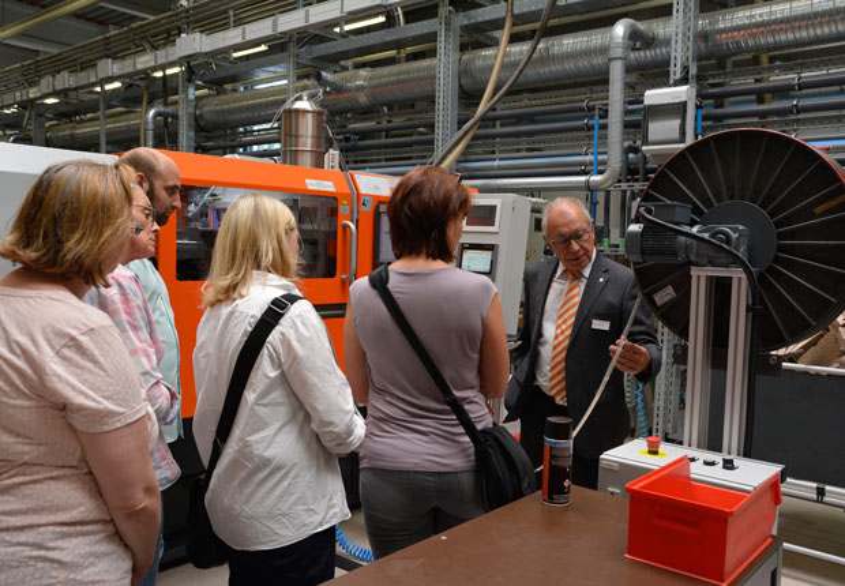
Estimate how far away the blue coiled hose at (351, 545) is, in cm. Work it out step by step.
Edge pixels: (335, 533), (372, 561)
Actual size ~ 20.5 cm
Apparent size = sqrt((372 - 335)**2 + (561 - 533)**2) = 46 px
Focal length ~ 690 px
Depth = focal length * actual size / apparent size = 690 * 20.5 / 46 = 307.5 cm
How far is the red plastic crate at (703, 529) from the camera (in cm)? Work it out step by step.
Edge pixels: (628, 519), (776, 519)
Actual size ~ 24.6 cm
Apparent size = 776 - 628 = 148 px
Depth = focal length * actual size / apparent size = 690 * 24.6 / 148 = 114.7 cm
